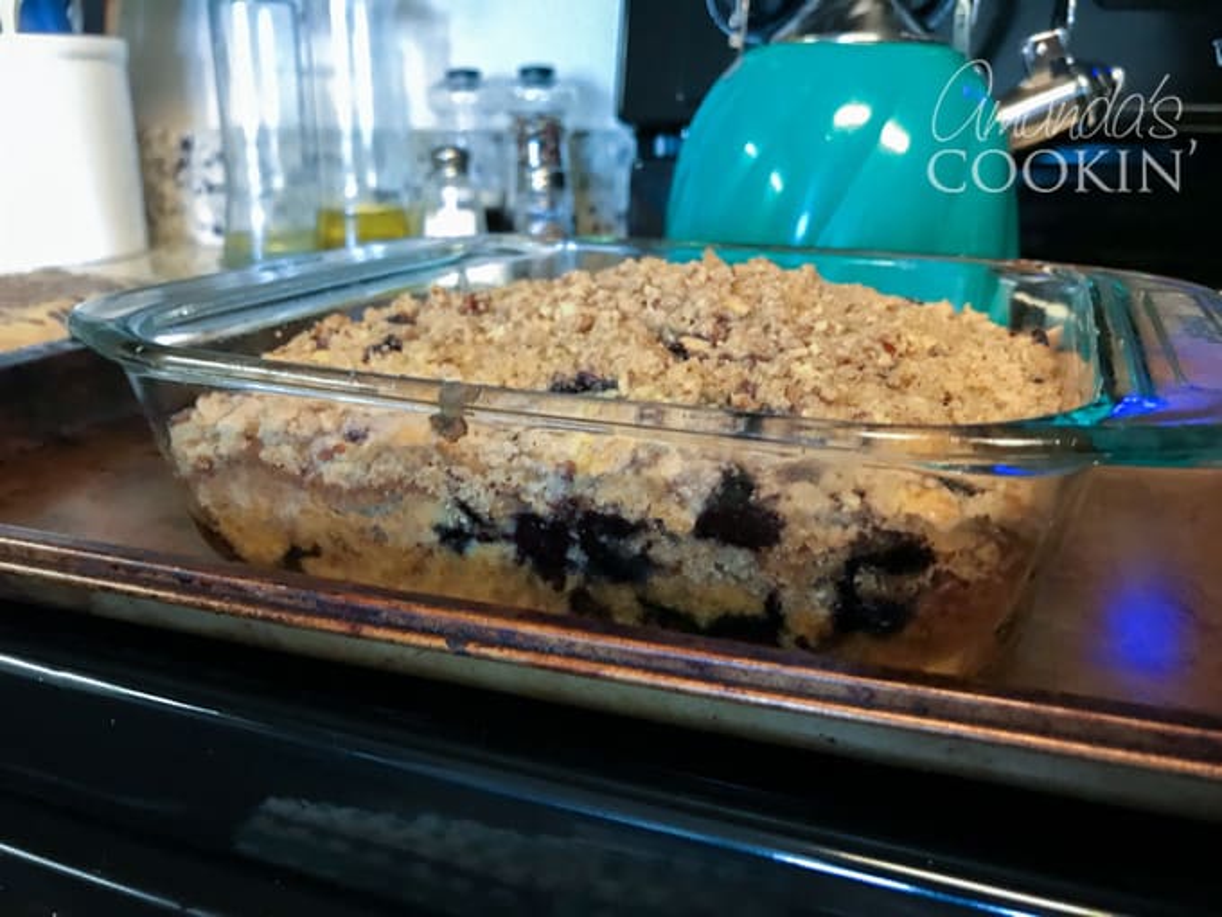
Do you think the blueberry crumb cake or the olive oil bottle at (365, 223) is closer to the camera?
Depth-wise, of the blueberry crumb cake and the olive oil bottle at (365, 223), the nearer is the blueberry crumb cake.
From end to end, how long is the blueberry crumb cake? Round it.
Along its longest axis, the blueberry crumb cake measures 8 in.
